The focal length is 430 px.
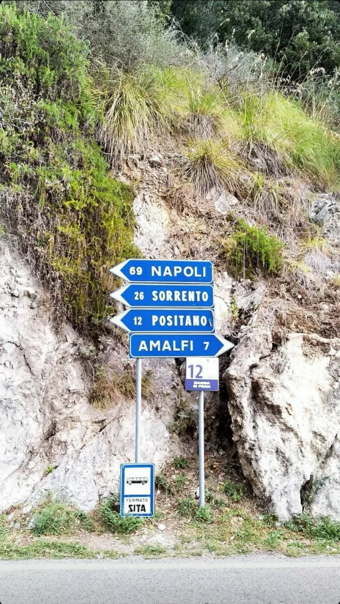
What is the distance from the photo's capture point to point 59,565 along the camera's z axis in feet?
13.4

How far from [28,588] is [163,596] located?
1140 mm

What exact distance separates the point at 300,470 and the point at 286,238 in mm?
4209

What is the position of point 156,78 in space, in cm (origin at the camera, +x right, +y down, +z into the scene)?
(-28, -449, 868)

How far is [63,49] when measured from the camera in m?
7.09

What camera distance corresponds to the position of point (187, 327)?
5406 millimetres

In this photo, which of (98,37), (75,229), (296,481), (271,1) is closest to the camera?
(296,481)

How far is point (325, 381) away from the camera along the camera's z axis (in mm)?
5801

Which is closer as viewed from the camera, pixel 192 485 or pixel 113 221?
pixel 192 485

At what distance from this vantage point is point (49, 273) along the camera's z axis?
6125 millimetres

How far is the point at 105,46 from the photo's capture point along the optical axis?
9.03 meters

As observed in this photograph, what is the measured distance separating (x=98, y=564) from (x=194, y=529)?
125 cm

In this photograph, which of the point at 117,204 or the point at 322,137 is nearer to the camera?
the point at 117,204

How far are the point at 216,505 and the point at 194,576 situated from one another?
144 cm

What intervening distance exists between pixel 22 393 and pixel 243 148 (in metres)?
6.38

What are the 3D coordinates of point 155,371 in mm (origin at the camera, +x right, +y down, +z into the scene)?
(-219, 1030, 6430)

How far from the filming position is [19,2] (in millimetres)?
8875

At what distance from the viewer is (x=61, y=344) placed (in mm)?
6043

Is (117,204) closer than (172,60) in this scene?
Yes

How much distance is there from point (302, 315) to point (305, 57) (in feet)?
26.0

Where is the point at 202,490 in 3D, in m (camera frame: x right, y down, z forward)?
(0.39, 2.24, 5.14)

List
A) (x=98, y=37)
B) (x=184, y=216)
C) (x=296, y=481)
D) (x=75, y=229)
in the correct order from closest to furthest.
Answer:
(x=296, y=481) < (x=75, y=229) < (x=184, y=216) < (x=98, y=37)

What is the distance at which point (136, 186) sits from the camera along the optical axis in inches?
296
